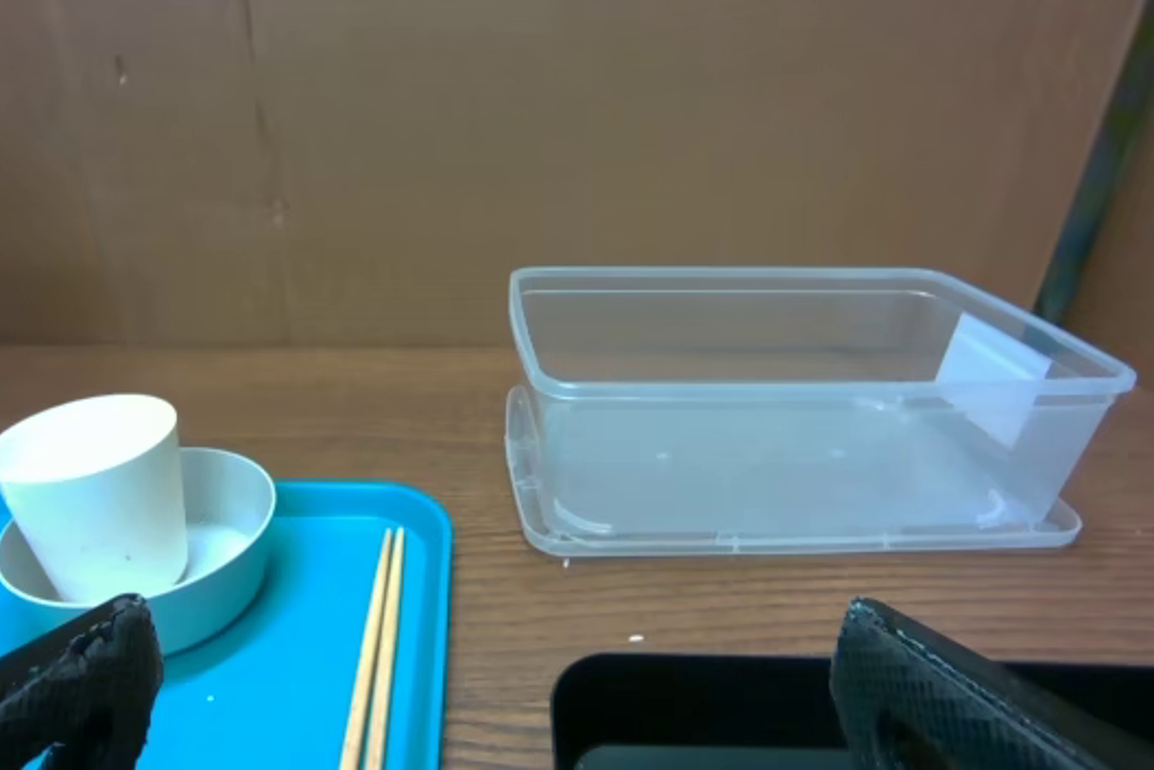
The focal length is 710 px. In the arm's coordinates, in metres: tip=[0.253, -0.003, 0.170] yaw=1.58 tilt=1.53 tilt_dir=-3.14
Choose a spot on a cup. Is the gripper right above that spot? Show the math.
Cup: pixel (97, 498)
Spot straight below the gripper: below the picture
Error right in the picture ≈ -0.163 m
Error up in the picture ≈ 0.168 m
Picture right, in the arm's axes = (cos(yaw), sin(yaw)) = (cos(1.58), sin(1.58)) = (-0.009, 1.000)
Picture up, in the arm's axes = (-sin(yaw), cos(yaw)) = (-1.000, -0.009)
Move = error right · picture right + error up · picture up = -0.163 · (-0.009, 1.000) + 0.168 · (-1.000, -0.009) = (-0.167, -0.165) m
Target = tip + move = (0.253, -0.003) + (-0.167, -0.165) = (0.086, -0.168) m
Distance to move = √((-0.167)² + (-0.165)²) = 0.235 m
Lined up (within 0.02 m)? 0.235 ≥ 0.02, so no
